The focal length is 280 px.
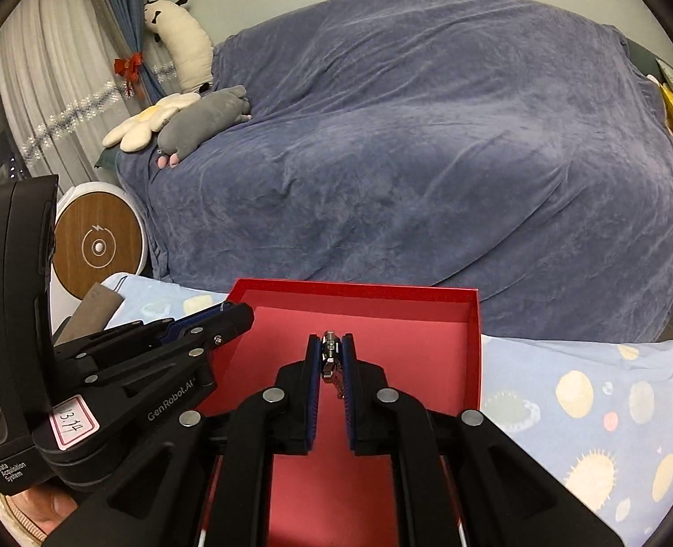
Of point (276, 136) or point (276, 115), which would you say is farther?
point (276, 115)

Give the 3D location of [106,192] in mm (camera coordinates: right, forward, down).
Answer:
(-924, 782, -327)

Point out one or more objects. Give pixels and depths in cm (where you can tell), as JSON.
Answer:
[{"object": "watch", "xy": [330, 360]}, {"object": "box", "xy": [473, 351], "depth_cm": 19.0}]

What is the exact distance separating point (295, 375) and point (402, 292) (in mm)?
162

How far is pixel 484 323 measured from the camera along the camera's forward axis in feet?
2.04

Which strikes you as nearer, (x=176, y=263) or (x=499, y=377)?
(x=499, y=377)

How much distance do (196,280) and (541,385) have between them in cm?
113.7

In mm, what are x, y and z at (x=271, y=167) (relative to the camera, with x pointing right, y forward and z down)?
(-174, 685, -284)

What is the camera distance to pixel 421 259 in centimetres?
64.2

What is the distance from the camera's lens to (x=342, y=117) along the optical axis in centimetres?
73.4

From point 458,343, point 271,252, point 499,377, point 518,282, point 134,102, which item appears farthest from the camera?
point 134,102

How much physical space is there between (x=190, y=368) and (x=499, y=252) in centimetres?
64.4

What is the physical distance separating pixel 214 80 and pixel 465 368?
1632 millimetres

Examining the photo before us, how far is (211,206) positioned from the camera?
2.682 ft

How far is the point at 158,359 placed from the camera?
0.10 meters

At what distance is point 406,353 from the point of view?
0.24 meters

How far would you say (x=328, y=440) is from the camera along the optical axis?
7.78 inches

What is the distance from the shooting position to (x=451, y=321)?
0.797ft
